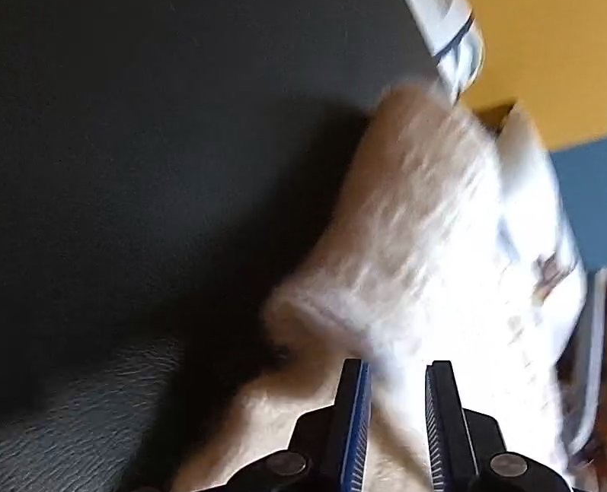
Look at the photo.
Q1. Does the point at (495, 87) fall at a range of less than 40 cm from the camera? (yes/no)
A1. no

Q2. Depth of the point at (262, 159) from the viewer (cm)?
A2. 14.8 cm

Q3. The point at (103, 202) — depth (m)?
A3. 0.106 m

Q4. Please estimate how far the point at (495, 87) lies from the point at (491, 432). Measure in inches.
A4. 30.7 in

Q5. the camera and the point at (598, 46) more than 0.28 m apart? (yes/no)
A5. yes

